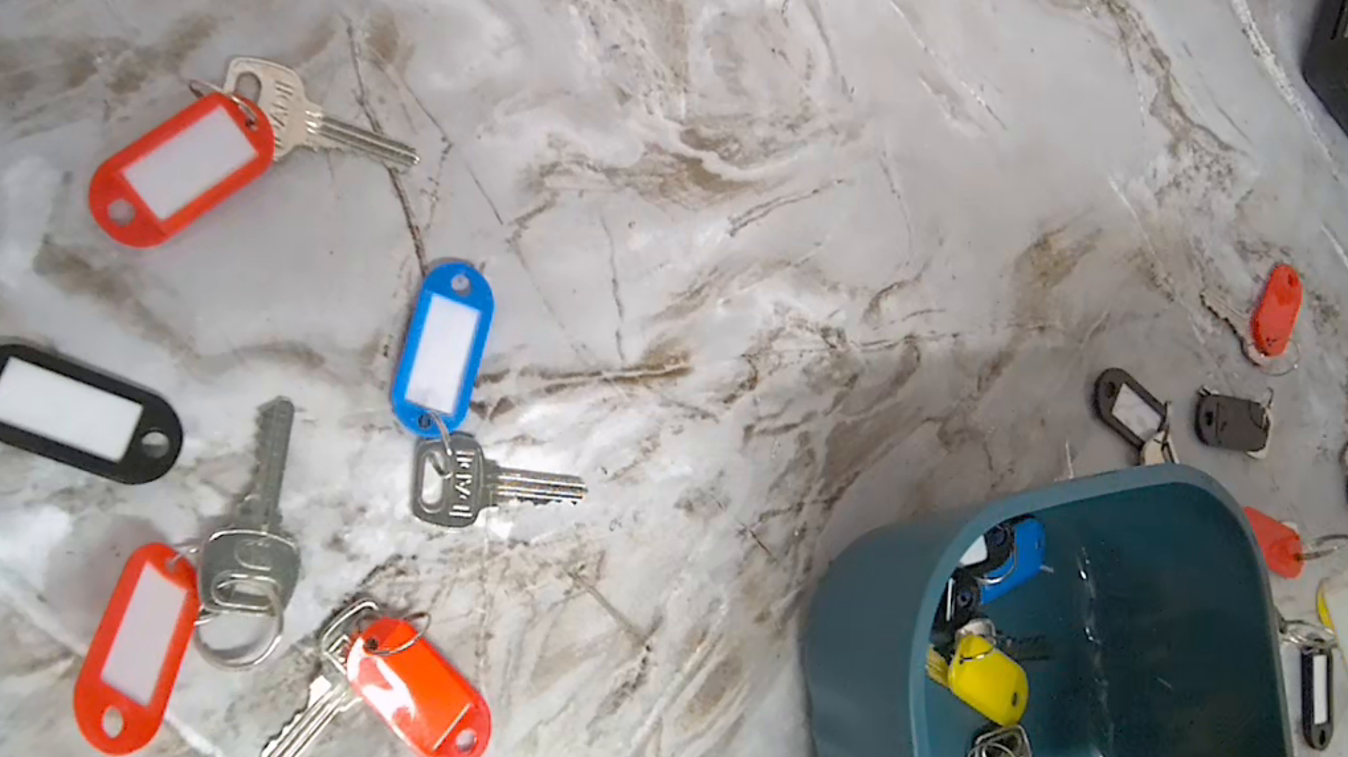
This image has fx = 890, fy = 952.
Looking from the camera, on which side of the red tag @ x=1279, y=306 would you find the black-tagged key @ x=53, y=405, right or left?
=> left
From which side of the photo should a sideways-moving cover start so that the blue tag @ x=450, y=311 stays visible longer than the red tag @ x=1279, y=306, right or left?
=> right
Turned upside down by a half turn, would the image show the blue tag @ x=450, y=311 in its right half?
=> yes
If the red-tagged key @ x=203, y=158 gets picked up only if it is not closer to the camera than the red tag @ x=1279, y=306, does the red-tagged key @ x=203, y=158 get picked up?
=> no
Would someone who claims the black-tagged key @ x=53, y=405 lies left of the image centre be mistaken?
=> no
To stretch a string straight from the camera to one object, which needs the shorter string, the blue tag @ x=450, y=311 or the red tag @ x=1279, y=306?
=> the blue tag
